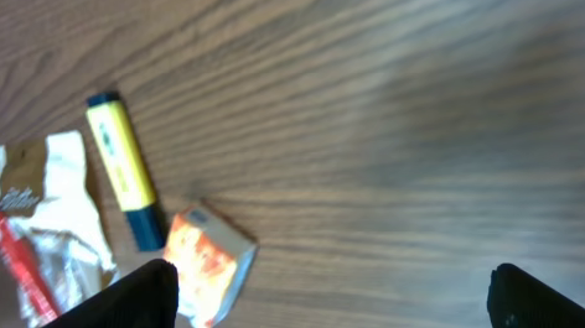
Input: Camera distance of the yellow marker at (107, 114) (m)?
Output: I'd say 0.266 m.
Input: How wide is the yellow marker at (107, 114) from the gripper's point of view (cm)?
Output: Looks like 2.3 cm.
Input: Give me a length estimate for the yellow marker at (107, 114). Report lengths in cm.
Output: Looks like 11.2 cm.
